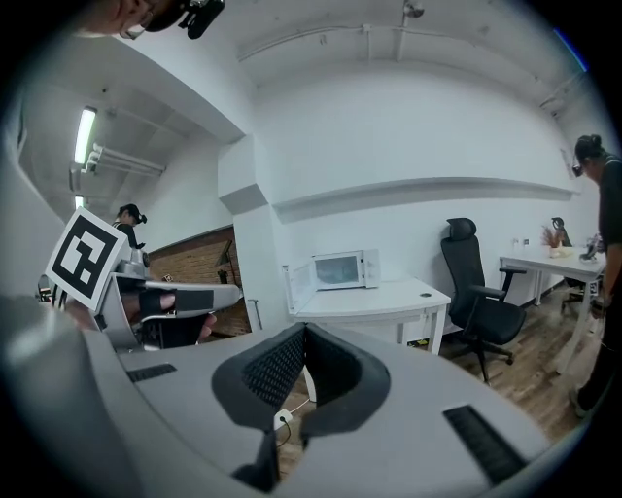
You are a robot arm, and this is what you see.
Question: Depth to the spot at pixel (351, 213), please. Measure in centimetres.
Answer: About 115.5 centimetres.

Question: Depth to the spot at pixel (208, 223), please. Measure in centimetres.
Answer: About 139.9 centimetres.

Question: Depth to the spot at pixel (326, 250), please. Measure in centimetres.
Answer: About 122.5 centimetres.

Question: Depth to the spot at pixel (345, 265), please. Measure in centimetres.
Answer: About 95.0 centimetres.

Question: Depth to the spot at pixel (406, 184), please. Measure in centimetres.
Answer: About 98.8 centimetres.

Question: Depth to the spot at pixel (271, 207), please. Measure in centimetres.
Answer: About 115.8 centimetres.

